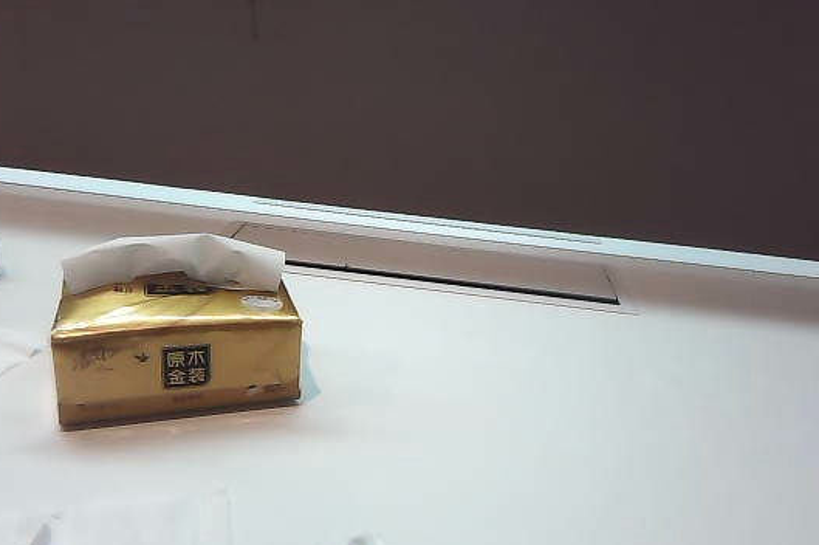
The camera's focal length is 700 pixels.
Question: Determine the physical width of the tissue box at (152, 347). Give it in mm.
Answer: 84

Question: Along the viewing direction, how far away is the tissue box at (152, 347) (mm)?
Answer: 390

